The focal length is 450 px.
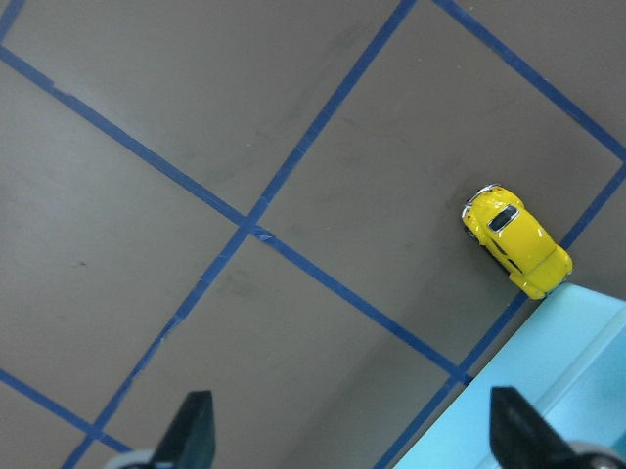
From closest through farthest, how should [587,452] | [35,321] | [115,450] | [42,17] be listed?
[587,452] < [42,17] < [35,321] < [115,450]

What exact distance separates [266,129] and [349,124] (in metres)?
0.069

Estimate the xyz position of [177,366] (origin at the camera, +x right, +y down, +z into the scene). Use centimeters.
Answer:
(-12.4, 11.9, 41.0)

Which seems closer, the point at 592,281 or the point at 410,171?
the point at 410,171

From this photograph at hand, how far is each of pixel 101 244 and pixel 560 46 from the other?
1.369 ft

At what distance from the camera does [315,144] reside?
14.90 inches

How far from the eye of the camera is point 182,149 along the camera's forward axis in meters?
0.375

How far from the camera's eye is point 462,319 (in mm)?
412

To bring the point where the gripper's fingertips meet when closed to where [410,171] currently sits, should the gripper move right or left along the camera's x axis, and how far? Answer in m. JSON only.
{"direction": "right", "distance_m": 0.069}

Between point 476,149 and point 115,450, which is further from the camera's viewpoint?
point 115,450

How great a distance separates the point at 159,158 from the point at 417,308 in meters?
0.257

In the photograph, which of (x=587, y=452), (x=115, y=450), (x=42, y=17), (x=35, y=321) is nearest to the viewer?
(x=587, y=452)

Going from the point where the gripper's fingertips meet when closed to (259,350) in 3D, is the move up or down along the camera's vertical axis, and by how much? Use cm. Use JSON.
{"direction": "down", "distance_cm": 4.7}

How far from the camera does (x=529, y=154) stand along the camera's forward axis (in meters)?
0.387

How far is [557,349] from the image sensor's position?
0.354 meters

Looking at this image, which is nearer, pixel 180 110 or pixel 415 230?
pixel 180 110

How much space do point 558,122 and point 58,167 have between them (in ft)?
1.376

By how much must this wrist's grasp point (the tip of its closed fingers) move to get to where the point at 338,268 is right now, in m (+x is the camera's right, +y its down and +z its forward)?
(0.009, -0.028, 0.239)

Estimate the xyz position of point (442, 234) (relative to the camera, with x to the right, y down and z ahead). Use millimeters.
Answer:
(111, -1, 398)

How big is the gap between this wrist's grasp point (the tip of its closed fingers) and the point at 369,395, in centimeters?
28.0

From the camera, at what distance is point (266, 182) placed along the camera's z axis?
0.383 m

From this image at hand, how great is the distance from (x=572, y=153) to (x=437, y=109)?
0.124m

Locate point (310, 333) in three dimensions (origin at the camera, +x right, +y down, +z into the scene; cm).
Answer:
(-0.4, 8.9, 40.9)

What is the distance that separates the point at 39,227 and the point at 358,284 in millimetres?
276

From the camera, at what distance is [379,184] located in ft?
1.269

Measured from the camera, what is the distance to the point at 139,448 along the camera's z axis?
423mm

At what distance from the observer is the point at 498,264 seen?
405 millimetres
